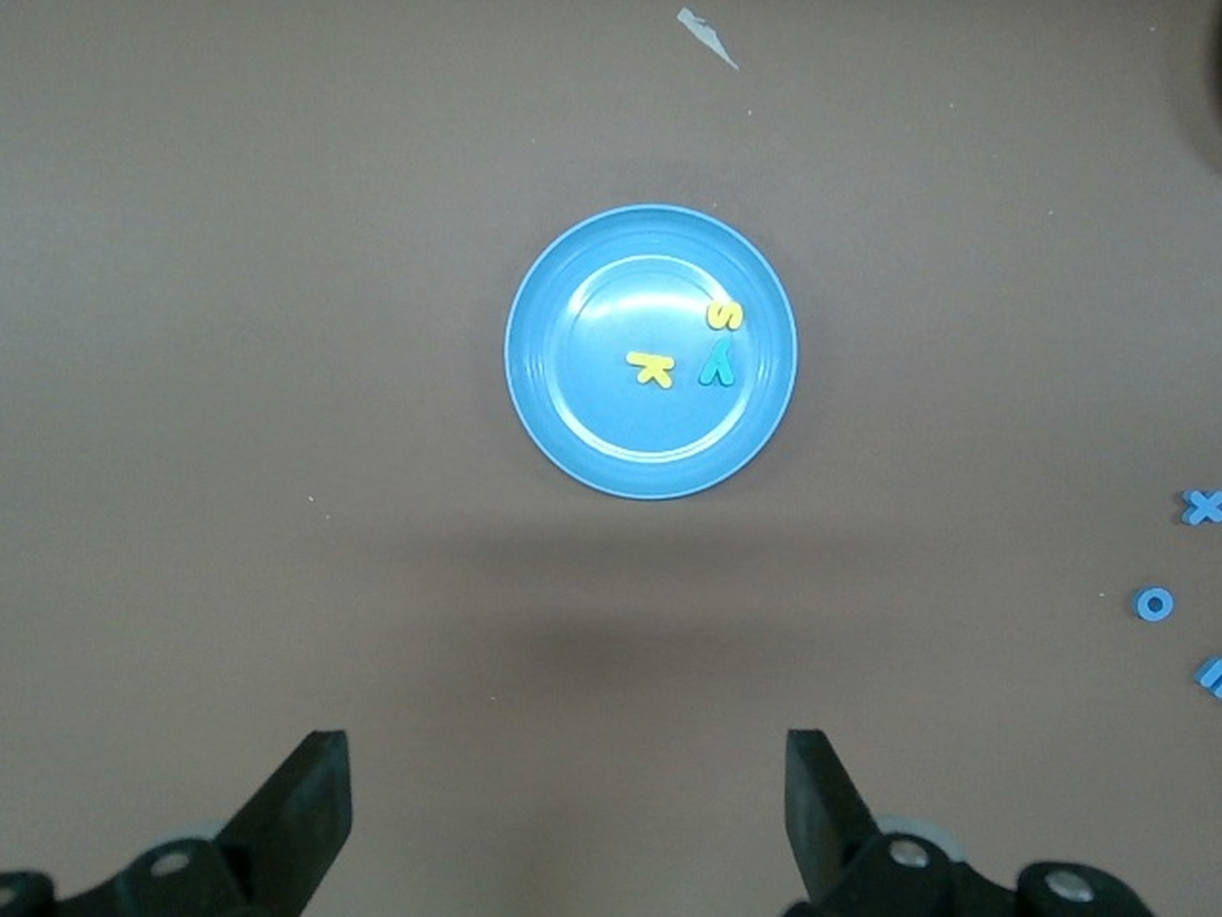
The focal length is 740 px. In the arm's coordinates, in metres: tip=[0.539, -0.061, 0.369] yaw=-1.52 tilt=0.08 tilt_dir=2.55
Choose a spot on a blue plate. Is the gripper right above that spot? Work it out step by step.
Blue plate: pixel (652, 339)
Where the gripper would land: (626, 478)
Gap right in the image ≈ 0.019 m
Gap up in the image ≈ 0.095 m
Image right, in the arm's axes = (cos(yaw), sin(yaw)) = (cos(-1.52), sin(-1.52)) = (0.051, -0.999)
Image up, in the arm's axes = (-sin(yaw), cos(yaw)) = (0.999, 0.051)
Move = gap right × image right + gap up × image up = 0.019 × (0.051, -0.999) + 0.095 × (0.999, 0.051) = (0.096, -0.014) m
New position = tip + move = (0.539, -0.061) + (0.096, -0.014) = (0.635, -0.075) m
Length of the move = √(0.096² + (-0.014)²) = 0.097 m
Lined up (within 0.02 m)? 0.097 ≥ 0.02, so no
